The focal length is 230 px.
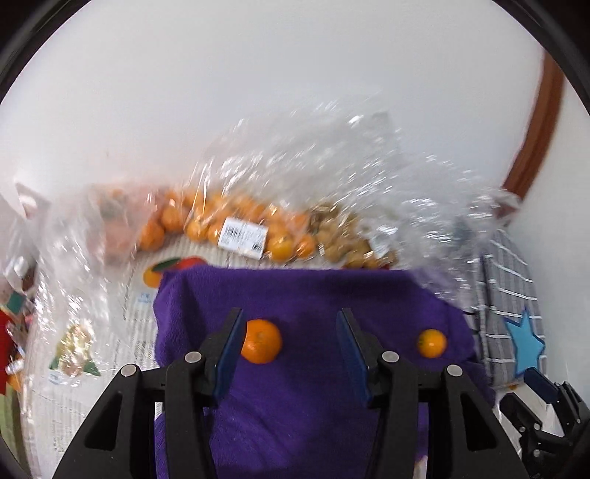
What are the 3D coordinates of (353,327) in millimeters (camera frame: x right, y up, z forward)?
(29, -33, 97)

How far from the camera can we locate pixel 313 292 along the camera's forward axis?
0.241 meters

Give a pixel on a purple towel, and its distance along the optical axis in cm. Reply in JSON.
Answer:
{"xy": [295, 405], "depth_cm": 16.8}

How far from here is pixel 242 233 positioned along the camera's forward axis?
266 mm

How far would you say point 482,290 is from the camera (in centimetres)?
25.9

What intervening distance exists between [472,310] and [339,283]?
0.801 feet

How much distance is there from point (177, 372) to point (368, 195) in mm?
280

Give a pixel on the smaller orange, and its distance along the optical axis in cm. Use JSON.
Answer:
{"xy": [431, 343], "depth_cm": 20.1}

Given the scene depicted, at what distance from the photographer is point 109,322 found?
180mm

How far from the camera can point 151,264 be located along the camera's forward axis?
0.242 m

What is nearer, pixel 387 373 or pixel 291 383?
pixel 387 373

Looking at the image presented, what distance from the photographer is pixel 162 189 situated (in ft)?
0.912

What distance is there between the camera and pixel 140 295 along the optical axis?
21.2cm

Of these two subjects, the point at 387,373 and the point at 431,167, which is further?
the point at 431,167

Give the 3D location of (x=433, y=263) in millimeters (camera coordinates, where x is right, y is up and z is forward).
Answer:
(189, -11, 259)

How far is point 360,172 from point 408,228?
0.097 metres

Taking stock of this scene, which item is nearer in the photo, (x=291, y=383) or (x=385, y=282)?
(x=291, y=383)

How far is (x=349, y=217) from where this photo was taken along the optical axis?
11.21 inches

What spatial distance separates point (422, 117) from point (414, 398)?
1.328 ft

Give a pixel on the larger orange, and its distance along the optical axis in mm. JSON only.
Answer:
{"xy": [260, 341], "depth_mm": 180}
